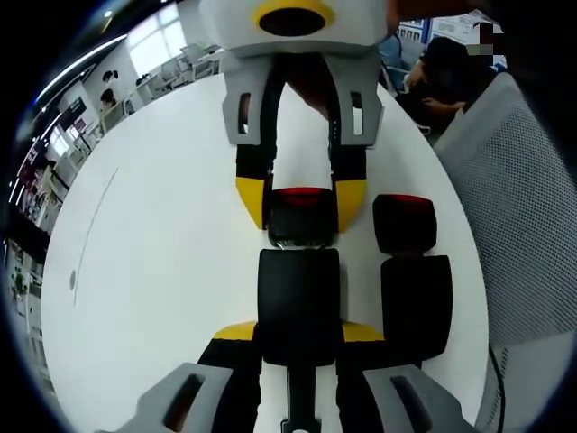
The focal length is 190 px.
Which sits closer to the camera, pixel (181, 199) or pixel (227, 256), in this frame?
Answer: Going with pixel (227, 256).
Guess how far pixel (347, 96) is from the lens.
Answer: 9.1 centimetres.
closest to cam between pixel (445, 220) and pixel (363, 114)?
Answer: Pixel (363, 114) is closest.
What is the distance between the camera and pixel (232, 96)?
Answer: Around 10.4 centimetres.
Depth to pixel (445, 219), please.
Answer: Roughly 16.1 centimetres from the viewpoint.
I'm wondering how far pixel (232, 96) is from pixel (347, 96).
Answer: Around 7.7 centimetres, point to point.
